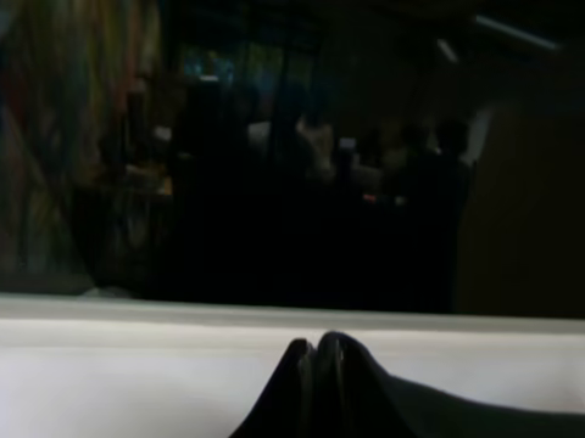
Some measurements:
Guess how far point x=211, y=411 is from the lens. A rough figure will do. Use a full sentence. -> Point x=211, y=411 has a depth from the camera of 45cm.
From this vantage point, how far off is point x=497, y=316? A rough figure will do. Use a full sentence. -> The distance between the lens and point x=497, y=316 is 59cm.
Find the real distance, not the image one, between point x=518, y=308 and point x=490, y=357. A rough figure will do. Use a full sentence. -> Measured point to point, point x=518, y=308 and point x=490, y=357 are 12cm apart.
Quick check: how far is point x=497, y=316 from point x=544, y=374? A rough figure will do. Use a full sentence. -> A string stretched from point x=497, y=316 to point x=544, y=374 would measure 10cm.
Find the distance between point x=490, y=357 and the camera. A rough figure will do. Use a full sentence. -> Point x=490, y=357 has a depth from the camera of 52cm.
